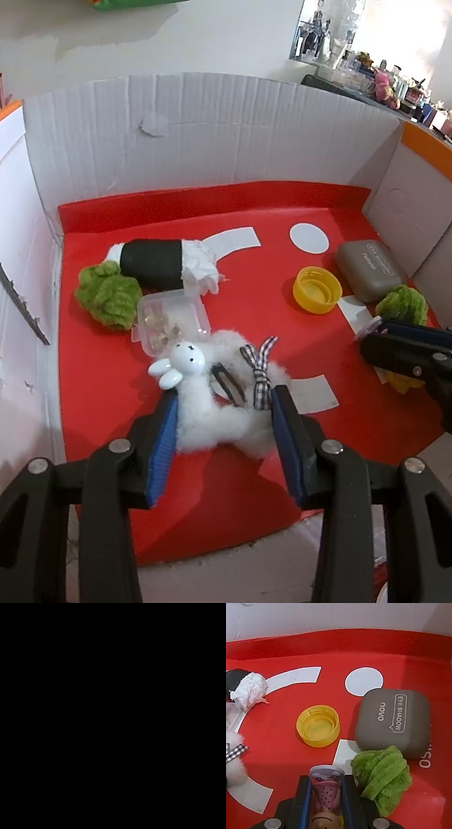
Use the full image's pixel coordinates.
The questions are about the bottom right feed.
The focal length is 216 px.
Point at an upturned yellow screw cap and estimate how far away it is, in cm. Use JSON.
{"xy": [318, 728], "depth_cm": 15.4}
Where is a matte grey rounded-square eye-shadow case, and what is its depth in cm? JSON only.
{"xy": [393, 723], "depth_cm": 12.6}
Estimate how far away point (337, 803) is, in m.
0.118
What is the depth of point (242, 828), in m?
0.124
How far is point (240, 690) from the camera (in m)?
0.172
